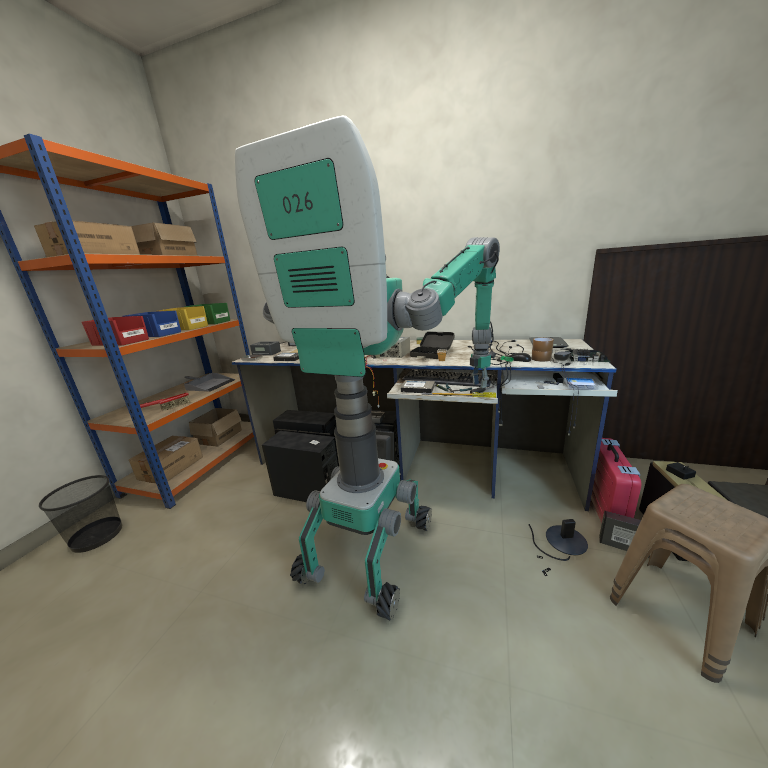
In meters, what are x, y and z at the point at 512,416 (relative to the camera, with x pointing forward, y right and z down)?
(2.070, 0.840, 0.213)

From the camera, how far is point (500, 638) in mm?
1076

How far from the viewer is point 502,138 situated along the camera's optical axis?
1.624m

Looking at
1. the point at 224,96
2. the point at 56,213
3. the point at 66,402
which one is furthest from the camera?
the point at 224,96

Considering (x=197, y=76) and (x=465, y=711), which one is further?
(x=197, y=76)

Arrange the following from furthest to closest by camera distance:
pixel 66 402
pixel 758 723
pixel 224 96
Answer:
pixel 224 96 → pixel 66 402 → pixel 758 723

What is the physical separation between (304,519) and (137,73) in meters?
2.939

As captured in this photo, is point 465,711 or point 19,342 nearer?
point 465,711

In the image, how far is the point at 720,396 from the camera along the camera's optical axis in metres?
1.711

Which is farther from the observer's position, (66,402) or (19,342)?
(66,402)

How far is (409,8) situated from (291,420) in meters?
2.246

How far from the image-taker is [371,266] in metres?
0.851

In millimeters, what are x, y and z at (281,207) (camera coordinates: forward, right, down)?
(876, -284, -488)

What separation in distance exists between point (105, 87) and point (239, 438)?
2.268 m

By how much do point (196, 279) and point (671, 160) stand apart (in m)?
2.974

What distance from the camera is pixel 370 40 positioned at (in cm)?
164.6

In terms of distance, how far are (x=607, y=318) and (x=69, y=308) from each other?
294.4cm

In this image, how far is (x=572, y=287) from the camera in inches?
69.16

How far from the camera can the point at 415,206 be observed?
6.072 ft

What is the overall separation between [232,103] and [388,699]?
3015mm

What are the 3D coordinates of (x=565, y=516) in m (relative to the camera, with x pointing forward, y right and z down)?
(1.559, 0.894, 0.652)

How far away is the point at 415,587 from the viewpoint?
4.168 feet

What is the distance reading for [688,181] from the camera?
1.474m
